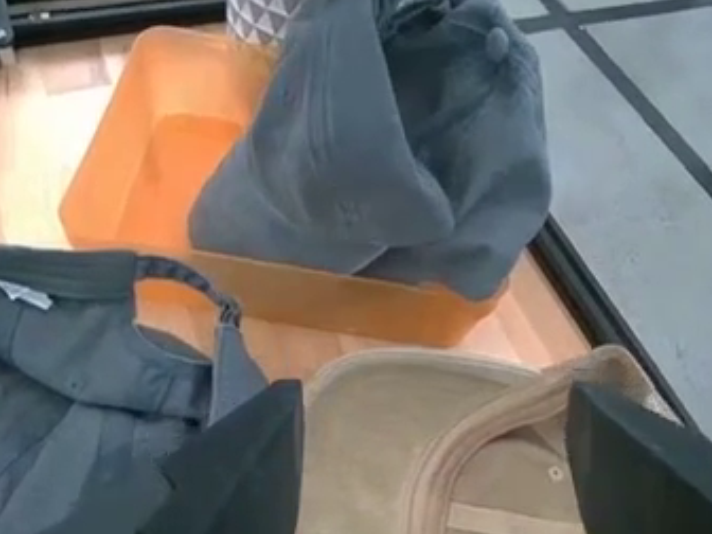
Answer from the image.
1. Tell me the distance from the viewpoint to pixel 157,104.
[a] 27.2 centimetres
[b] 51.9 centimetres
b
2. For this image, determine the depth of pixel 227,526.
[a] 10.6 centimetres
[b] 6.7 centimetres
b
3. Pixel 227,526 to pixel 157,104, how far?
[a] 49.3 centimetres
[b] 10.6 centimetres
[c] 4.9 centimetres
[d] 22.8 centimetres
a
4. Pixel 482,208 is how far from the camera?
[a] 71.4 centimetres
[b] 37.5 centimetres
b
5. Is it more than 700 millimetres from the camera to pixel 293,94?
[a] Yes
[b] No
b
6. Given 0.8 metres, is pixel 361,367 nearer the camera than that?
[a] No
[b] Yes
b
